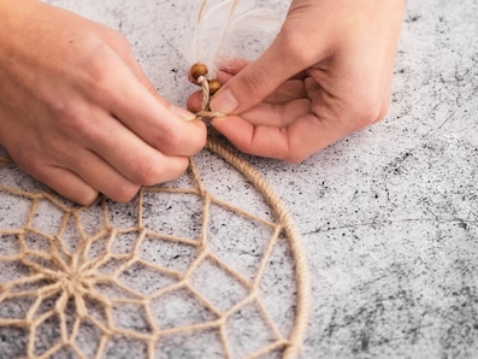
Prompt: Determine whether the white feather at pixel x=232, y=34 is narrower than 1 centimeter.
Response: no

